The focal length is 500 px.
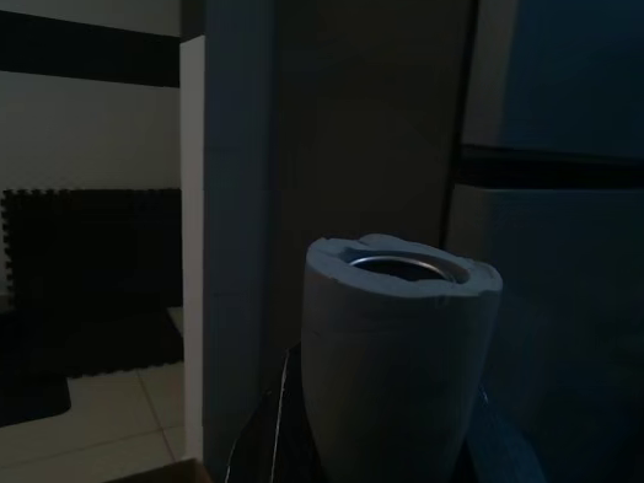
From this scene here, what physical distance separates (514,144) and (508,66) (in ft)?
0.249

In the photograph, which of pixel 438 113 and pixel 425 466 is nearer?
pixel 425 466

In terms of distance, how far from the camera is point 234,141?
89.4 centimetres

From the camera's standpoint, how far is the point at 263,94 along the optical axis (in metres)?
0.901

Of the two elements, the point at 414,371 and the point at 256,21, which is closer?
the point at 414,371

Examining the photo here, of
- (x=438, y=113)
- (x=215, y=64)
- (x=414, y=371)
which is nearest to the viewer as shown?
(x=414, y=371)

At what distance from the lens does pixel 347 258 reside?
0.075m

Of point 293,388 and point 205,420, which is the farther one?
point 205,420

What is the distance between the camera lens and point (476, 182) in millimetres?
520

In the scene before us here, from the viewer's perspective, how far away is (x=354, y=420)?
0.061m

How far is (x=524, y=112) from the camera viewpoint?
0.503 meters

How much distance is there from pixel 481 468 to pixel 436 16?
552mm

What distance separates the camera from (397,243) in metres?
0.082

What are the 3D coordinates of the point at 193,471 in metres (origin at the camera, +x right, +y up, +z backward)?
(-0.257, -0.461, -1.002)

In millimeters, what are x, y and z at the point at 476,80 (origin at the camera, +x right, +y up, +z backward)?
(153, 160, -499)

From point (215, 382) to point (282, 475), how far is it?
970mm

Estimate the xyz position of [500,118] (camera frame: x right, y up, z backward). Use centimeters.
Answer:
(17.4, 12.0, -48.9)

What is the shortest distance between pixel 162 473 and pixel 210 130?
2.188ft

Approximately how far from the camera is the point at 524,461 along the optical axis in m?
0.066

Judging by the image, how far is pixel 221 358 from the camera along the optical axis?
971 mm

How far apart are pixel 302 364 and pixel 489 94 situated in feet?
1.593

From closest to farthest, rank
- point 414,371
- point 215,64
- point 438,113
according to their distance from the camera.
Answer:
point 414,371 → point 438,113 → point 215,64
